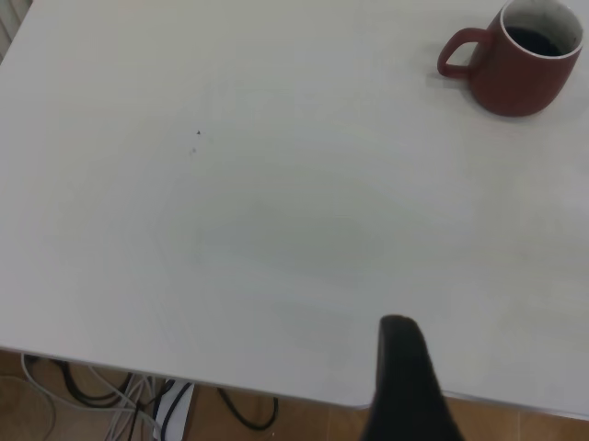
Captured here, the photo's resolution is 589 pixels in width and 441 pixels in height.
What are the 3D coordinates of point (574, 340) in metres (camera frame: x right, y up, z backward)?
(0.235, -0.098, -0.489)

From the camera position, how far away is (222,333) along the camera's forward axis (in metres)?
0.479

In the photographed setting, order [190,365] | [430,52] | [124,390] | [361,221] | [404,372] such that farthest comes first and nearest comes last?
[124,390] → [430,52] → [361,221] → [190,365] → [404,372]

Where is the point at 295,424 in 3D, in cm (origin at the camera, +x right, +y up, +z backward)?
(-1.0, -42.7, -122.0)

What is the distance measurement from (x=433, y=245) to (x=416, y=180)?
70 millimetres

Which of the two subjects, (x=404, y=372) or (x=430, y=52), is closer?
(x=404, y=372)

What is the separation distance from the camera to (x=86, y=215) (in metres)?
0.519

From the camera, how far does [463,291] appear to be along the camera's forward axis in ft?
1.650

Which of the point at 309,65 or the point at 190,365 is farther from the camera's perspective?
the point at 309,65

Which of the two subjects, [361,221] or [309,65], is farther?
[309,65]

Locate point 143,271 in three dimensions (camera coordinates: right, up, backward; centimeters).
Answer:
(-13.9, -3.9, -49.9)

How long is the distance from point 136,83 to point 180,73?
46 millimetres

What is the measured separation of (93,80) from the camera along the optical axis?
0.582m

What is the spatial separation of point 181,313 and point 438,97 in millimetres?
340

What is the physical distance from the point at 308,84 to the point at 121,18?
0.218m

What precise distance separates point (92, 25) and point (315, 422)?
36.24 inches

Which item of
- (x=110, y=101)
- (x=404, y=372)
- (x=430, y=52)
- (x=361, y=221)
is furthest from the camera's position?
(x=430, y=52)

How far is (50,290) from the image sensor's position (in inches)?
19.24

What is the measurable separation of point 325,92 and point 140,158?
199mm

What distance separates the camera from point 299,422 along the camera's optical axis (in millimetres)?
1222

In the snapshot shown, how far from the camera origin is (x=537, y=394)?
0.469 metres

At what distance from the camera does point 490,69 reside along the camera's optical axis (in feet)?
1.792

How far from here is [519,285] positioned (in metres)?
0.507
